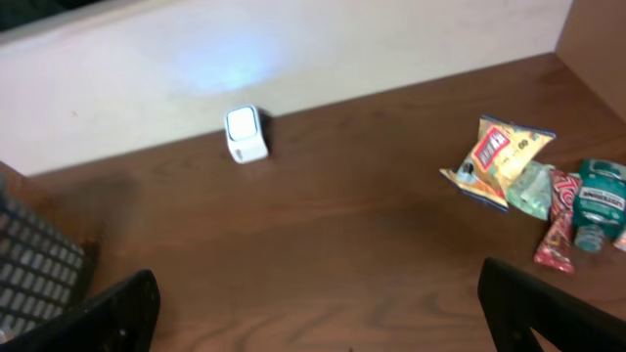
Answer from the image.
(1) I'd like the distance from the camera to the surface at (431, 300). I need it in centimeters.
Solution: 52.6 cm
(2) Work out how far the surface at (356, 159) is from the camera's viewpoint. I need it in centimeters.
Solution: 74.2 cm
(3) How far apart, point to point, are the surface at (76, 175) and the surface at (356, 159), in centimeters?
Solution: 86.6 cm
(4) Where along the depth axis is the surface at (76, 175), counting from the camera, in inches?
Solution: 38.4 in
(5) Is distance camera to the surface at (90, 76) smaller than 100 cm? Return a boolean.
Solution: true
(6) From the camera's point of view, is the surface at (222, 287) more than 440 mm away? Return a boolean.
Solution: true
